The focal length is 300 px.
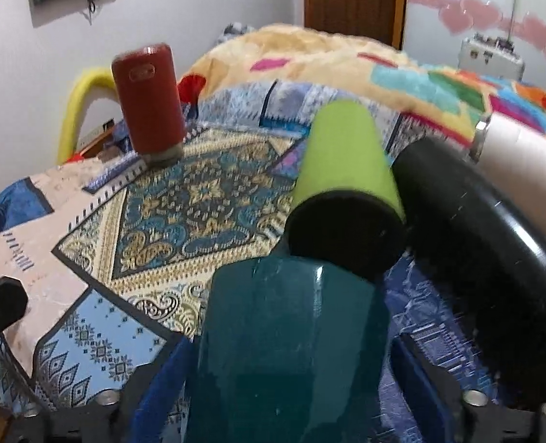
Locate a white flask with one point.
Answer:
[544,182]

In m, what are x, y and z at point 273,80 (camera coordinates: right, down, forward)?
(-0.002, -0.266, 0.517)

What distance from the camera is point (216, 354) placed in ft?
0.276

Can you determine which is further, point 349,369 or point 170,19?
point 170,19

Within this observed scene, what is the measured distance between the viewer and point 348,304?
8.3 centimetres

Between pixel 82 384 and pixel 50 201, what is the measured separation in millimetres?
423

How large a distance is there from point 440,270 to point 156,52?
290 mm

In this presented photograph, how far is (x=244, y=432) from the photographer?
69 millimetres

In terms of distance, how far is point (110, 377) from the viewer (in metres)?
0.129

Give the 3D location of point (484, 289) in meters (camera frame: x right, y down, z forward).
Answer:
(0.114, 0.034, 0.129)

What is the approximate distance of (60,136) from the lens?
97.1 centimetres

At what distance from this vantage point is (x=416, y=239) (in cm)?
19.3

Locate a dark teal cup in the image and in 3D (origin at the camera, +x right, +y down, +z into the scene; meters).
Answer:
(283, 390), at (0.003, 0.045, 0.071)

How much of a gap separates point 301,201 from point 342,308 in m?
0.072

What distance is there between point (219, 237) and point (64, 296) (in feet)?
0.414

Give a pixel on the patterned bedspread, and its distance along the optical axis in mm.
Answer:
(183, 211), 235 mm

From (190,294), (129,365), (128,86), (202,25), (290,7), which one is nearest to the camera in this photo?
(129,365)

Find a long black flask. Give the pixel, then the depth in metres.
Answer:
[500,279], 0.117 metres

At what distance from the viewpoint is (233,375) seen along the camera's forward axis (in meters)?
0.077

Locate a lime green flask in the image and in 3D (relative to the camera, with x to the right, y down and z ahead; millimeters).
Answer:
(346, 173), at (37, -25, 147)

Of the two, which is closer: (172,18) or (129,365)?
(129,365)

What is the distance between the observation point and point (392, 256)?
0.150m
